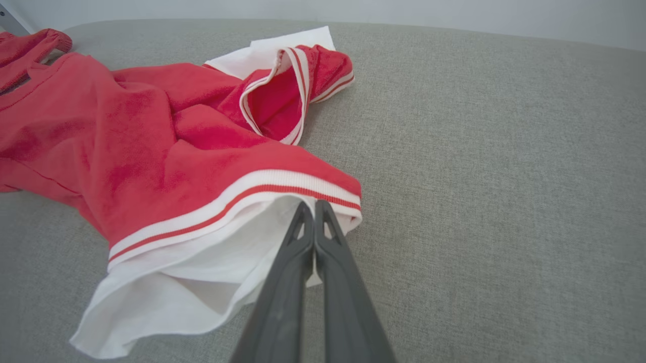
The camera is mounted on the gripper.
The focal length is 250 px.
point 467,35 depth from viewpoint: 28.2 centimeters
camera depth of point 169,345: 14.1 centimeters
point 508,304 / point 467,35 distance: 28.9 centimeters
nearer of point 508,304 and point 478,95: point 508,304
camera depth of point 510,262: 13.9 centimeters
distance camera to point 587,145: 17.6 centimeters
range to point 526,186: 16.1 centimeters
